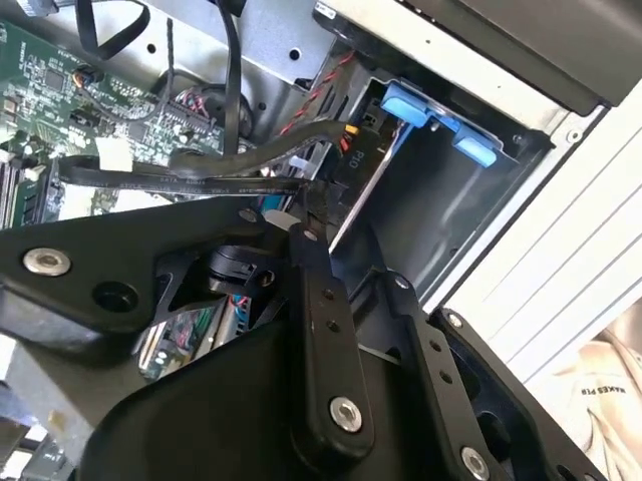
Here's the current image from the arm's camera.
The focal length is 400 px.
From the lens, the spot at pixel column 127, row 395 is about 6.3 cm away.
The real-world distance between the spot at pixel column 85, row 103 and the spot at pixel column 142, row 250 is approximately 25.0 cm.
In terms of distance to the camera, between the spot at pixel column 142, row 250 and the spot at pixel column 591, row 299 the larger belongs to the spot at pixel column 591, row 299.
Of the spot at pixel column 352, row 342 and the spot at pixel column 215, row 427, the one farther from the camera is the spot at pixel column 352, row 342.
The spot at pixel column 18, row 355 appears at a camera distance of 6.2 cm.
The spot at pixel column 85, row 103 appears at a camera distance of 27.2 cm.
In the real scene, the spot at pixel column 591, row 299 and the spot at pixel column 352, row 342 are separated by 40.5 cm, point to point.
